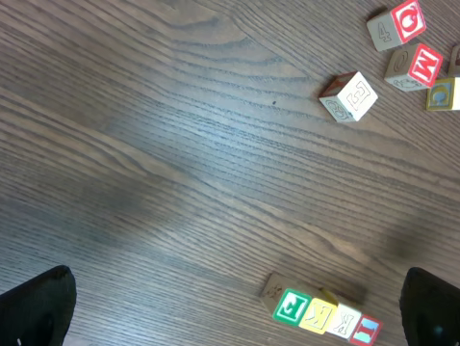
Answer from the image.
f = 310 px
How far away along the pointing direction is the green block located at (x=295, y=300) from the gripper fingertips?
Approximately 12.5 centimeters.
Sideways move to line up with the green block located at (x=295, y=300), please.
5.4 centimeters right or so.
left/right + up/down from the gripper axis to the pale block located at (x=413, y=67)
Slide 15.8 centimeters right and 3.6 centimeters up.
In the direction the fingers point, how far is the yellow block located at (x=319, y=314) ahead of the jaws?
Around 12.6 centimeters to go.
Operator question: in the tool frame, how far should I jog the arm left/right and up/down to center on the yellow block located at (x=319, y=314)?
Shift 7.8 centimeters right and 16.5 centimeters down.
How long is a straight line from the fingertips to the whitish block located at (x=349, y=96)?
It's 21.4 centimeters.
